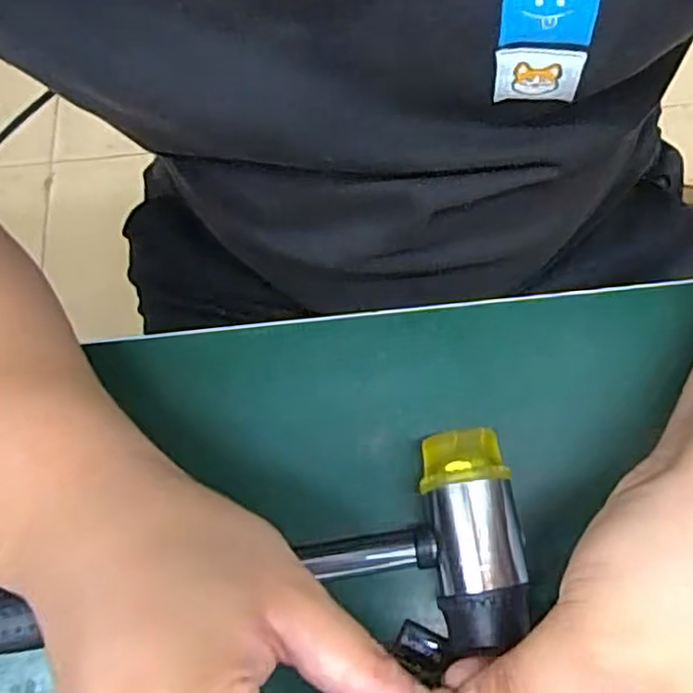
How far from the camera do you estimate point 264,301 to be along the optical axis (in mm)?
462

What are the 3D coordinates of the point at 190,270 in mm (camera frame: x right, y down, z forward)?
(-103, -55, 495)

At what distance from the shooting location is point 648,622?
169 millimetres

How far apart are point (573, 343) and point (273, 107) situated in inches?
6.48

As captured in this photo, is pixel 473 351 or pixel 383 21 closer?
pixel 383 21

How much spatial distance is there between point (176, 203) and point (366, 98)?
21.5 cm

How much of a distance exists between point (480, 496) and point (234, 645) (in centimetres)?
11.3

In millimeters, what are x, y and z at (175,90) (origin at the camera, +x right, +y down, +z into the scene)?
(-64, -102, 278)

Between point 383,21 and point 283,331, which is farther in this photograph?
point 283,331

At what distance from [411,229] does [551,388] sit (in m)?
0.12

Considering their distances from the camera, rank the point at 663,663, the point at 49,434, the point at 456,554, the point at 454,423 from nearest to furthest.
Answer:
the point at 663,663 → the point at 49,434 → the point at 456,554 → the point at 454,423

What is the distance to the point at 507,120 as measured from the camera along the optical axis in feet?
1.02

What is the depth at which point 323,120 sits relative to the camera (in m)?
0.30

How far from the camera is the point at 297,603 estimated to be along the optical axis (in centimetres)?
20.4

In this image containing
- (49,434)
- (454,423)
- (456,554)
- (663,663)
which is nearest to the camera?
(663,663)

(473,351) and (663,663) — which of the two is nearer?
(663,663)

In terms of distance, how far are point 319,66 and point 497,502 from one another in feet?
0.61

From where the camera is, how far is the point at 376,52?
0.27 metres

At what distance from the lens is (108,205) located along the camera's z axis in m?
0.57

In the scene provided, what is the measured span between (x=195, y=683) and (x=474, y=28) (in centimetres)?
23.2

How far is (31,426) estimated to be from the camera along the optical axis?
0.23 metres

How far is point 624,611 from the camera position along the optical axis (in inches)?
6.76

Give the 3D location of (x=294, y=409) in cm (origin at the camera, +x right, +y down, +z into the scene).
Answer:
(-2.0, 2.7, 31.2)
